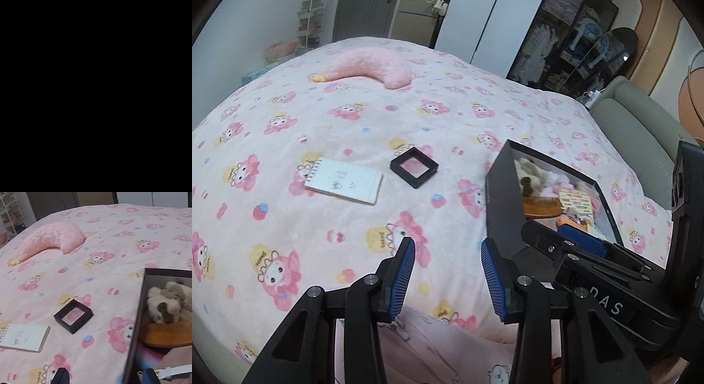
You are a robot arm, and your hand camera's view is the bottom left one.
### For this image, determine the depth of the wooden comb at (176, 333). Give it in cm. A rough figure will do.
23 cm

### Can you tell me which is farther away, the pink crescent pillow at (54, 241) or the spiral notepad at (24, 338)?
the pink crescent pillow

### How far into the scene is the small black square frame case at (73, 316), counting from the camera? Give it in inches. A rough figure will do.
16 in

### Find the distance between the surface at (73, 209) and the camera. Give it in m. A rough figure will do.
1.22 m

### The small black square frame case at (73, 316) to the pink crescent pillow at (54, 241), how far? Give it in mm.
454 mm

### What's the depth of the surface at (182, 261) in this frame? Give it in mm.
474 mm

